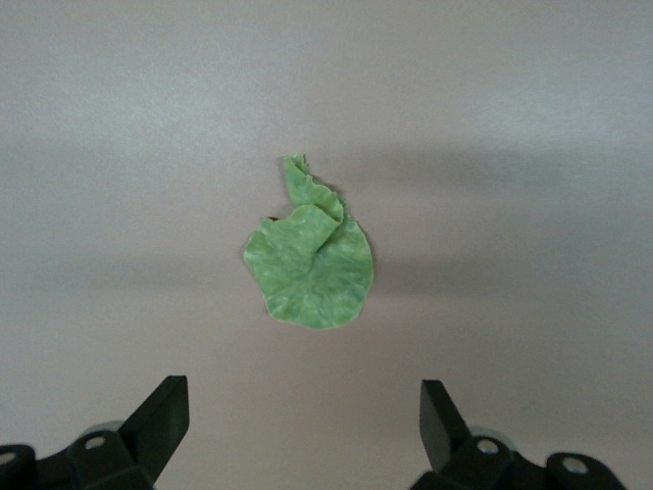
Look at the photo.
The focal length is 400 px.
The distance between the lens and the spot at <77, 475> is 9.3 centimetres.
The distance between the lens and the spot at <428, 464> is 39.8 centimetres.
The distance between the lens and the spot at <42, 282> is 34.7 centimetres.
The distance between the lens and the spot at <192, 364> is 36.9 centimetres.
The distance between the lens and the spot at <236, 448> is 39.4 centimetres.
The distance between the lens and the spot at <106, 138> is 31.4 centimetres.
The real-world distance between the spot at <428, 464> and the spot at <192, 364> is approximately 25.5 centimetres.
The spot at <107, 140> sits 31.4 centimetres from the camera.
